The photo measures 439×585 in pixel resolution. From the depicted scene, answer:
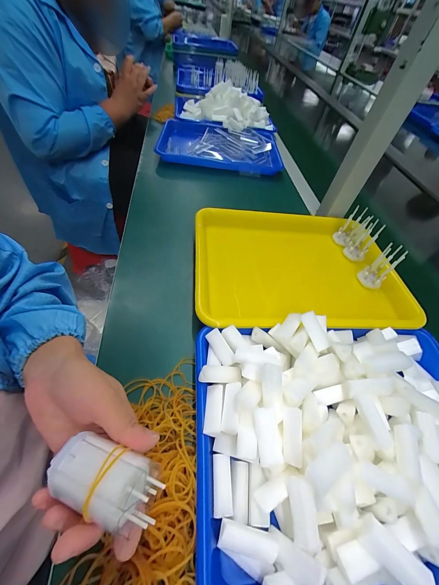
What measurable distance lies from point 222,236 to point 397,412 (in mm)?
382

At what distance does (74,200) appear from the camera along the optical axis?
2.866ft

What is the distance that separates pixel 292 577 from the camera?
18.4 centimetres

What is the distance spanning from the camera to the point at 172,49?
1388 mm

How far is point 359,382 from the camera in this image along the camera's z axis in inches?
9.76

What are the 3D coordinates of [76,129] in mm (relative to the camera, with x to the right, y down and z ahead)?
(-439, -501, 736)

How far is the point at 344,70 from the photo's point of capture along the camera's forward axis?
2009mm

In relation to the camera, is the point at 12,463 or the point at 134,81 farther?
the point at 134,81

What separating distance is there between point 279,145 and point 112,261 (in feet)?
2.910

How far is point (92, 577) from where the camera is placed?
0.184 meters

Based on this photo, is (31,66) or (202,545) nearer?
(202,545)

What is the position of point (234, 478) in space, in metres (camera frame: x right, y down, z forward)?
(0.014, 0.175, 0.225)

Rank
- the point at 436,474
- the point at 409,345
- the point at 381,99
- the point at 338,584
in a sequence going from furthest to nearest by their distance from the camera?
the point at 381,99
the point at 409,345
the point at 436,474
the point at 338,584

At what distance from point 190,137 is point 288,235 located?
0.477 m

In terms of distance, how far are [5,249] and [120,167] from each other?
2.445 ft

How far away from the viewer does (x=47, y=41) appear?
23.90 inches

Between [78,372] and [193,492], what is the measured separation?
144 mm

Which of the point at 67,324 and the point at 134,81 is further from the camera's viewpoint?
the point at 134,81

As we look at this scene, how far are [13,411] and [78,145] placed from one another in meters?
0.823

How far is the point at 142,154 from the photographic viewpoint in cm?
66.2

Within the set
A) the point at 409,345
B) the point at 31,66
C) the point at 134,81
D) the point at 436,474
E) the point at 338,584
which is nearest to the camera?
the point at 338,584

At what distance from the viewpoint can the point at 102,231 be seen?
0.978 metres

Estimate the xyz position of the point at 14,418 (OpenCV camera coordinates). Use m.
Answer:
(-0.196, 0.120, 0.230)
